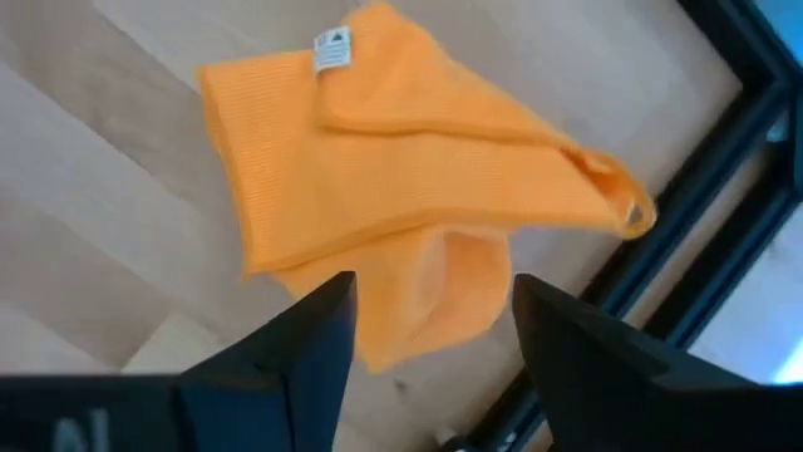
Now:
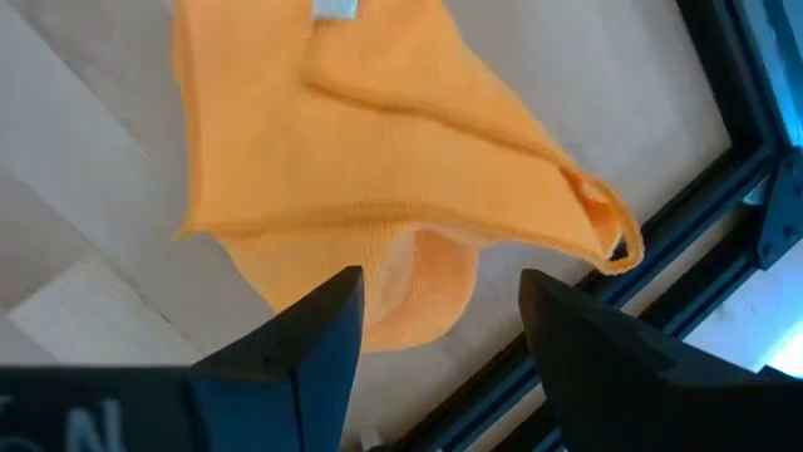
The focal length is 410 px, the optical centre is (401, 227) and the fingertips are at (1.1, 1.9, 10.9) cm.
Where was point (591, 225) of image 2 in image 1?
[602, 196]
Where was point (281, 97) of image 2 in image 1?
[302, 144]
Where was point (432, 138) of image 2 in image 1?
[437, 150]
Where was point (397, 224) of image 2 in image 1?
[421, 232]
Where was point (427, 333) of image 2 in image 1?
[474, 326]
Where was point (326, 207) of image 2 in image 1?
[359, 229]
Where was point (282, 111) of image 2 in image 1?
[305, 155]
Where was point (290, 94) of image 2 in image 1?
[309, 140]
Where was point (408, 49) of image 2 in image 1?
[401, 77]
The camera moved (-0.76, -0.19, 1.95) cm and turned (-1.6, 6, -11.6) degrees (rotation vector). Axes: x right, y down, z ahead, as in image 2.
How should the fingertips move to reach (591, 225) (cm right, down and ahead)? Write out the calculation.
Same point in image 1: (602, 196)
Lens distortion: small
With the camera's turn undone = (602, 196) rotated by (1.6, -6, 11.6) degrees = (555, 221)
Parallax in x = 555 - 591 = -36 px
Pixels from centre = 555 - 401 = 154 px
Depth = (focal length · move right - pixels from centre · move ahead) / parallax = (410 · (-0.76) - 154 · 1.95) / (-36) = (-311.6 - 300.3) / (-36) = -611.9 / (-36) = 17.0 cm
Right of the camera = (x - centre x) · depth / focal length = (591 - 401) · 17.0 / 410 = 7.9 cm
Down from the camera = (y - centre y) · depth / focal length = (225 - 227) · 17.0 / 410 = -0.1 cm
From the fingertips = (right, down, depth) - fingertips = (7.9, -0.1, 17.0) - (1.1, 1.9, 10.9) = (6.8, -2.0, 6.1) cm
Between the fingers? no
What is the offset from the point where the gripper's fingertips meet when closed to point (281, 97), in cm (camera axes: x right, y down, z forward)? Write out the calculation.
Same point in image 1: (302, 144)
Lens distortion: small
With the camera's turn undone = (302, 144) rotated by (1.6, -6, 11.6) degrees = (276, 106)
Parallax in y = 106 - 97 = 9 px, too small to triangulate
Depth by eye ≈ 16.3 cm
Right of the camera = (x - centre x) · depth / focal length = (281 - 401) · 16.3 / 410 = -4.8 cm
Down from the camera = (y - centre y) · depth / focal length = (97 - 227) · 16.3 / 410 = -5.2 cm
From the fingertips = (right, down, depth) - fingertips = (-4.8, -5.2, 16.3) - (1.1, 1.9, 10.9) = (-5.9, -7.1, 5.4) cm
Between the fingers? no
